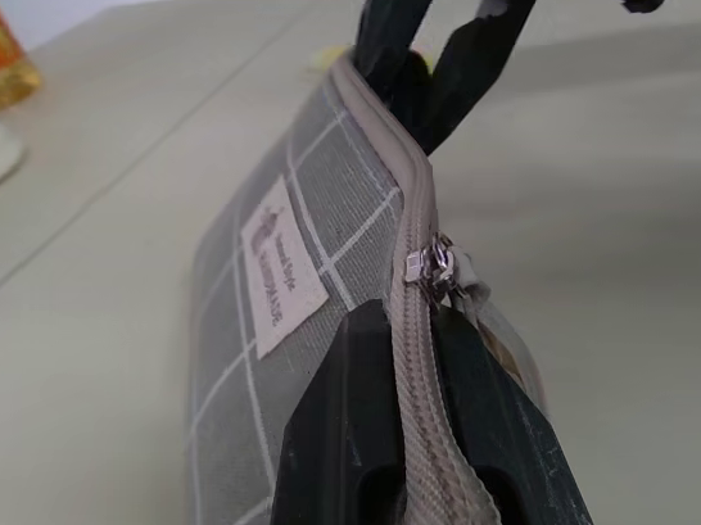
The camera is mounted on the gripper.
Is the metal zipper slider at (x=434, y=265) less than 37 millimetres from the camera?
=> No.
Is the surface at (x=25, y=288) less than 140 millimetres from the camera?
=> No.
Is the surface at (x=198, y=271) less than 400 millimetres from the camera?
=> Yes.
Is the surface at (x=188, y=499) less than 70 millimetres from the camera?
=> No.
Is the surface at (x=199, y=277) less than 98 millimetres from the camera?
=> No.
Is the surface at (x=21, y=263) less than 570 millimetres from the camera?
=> Yes.
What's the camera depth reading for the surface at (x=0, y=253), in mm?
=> 284 millimetres.
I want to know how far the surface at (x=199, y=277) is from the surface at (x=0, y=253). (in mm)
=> 153 millimetres.
